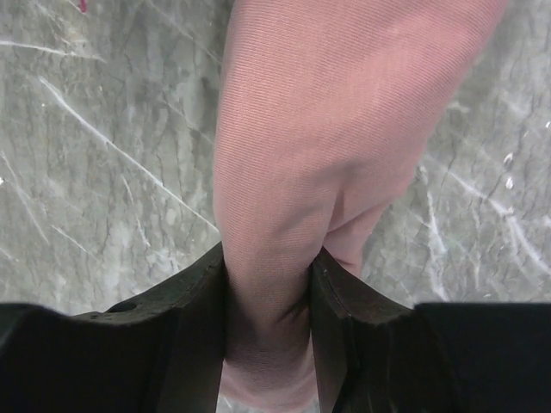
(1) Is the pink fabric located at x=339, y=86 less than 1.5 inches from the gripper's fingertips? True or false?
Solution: false
